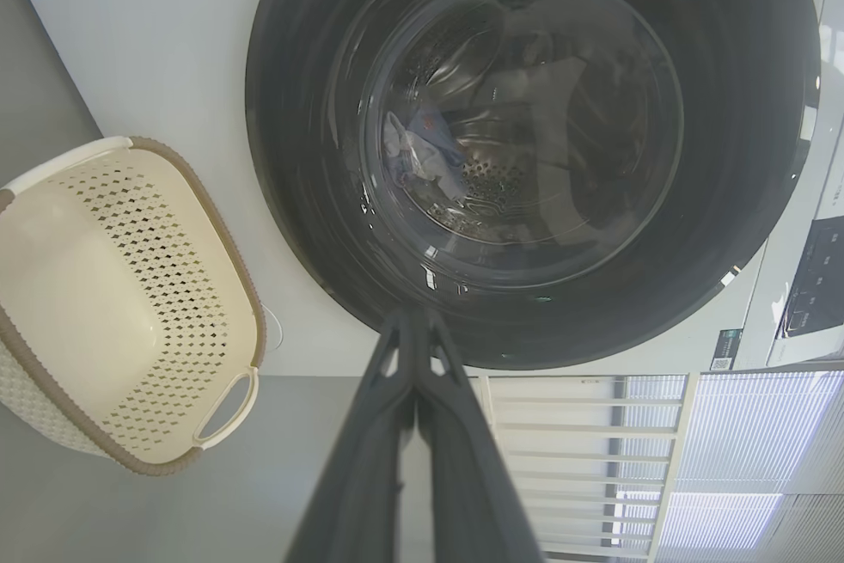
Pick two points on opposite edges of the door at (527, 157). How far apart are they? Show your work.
Physical size ≈ 45.4 cm
Endpoints: (253, 157), (795, 157)
Size in pixels = 795 − 253 = 542 px
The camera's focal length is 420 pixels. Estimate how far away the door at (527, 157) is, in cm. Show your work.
Depth = focal length × physical size ÷ size in pixels = 420 × 45.4 ÷ 542 = 35.2 cm
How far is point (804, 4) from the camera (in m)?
0.275
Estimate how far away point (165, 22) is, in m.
0.380
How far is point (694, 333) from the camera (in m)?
0.460
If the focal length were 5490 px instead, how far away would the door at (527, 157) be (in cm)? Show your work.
Depth = focal length × physical size ÷ size in pixels = 5490 × 45.4 ÷ 542 = 459.9 cm
